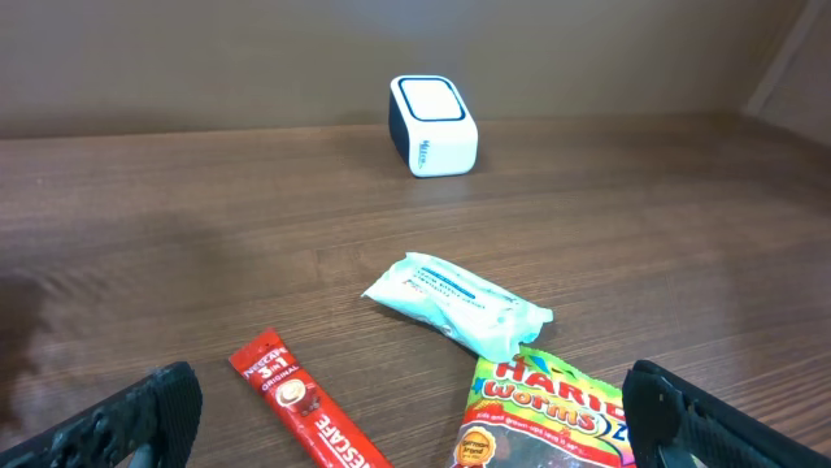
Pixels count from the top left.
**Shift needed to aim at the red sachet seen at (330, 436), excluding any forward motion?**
Left 49 millimeters, down 136 millimeters.

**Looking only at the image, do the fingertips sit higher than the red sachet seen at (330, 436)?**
Yes.

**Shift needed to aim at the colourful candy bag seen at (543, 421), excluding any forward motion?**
Right 73 millimeters, down 129 millimeters.

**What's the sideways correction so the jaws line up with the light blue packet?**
Right 12 millimeters.

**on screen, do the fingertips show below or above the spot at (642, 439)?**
Above.

